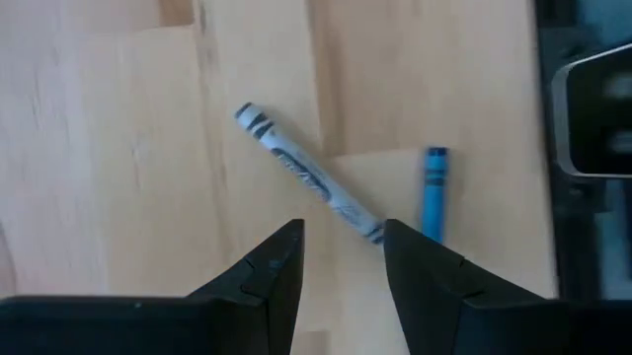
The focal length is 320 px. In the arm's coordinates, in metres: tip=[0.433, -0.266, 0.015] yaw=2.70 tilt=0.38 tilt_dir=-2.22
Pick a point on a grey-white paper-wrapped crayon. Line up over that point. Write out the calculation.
Grey-white paper-wrapped crayon: at (308, 173)
Spot straight below the gripper: (339, 228)
Offset right in the image ≈ -0.013 m
Offset up in the image ≈ 0.023 m
Image right, in the arm's axes = (cos(yaw), sin(yaw)) = (cos(2.70), sin(2.70)) = (-0.904, 0.427)
Image up, in the arm's axes = (-sin(yaw), cos(yaw)) = (-0.427, -0.904)
Move = offset right · image right + offset up · image up = -0.013 · (-0.904, 0.427) + 0.023 · (-0.427, -0.904) = (0.002, -0.026) m
New position = tip + move = (0.433, -0.266) + (0.002, -0.026) = (0.435, -0.292) m
Distance to move = √(0.002² + (-0.026)²) = 0.026 m
Lined up to begin with (within 0.02 m)? 0.026 ≥ 0.02, so no
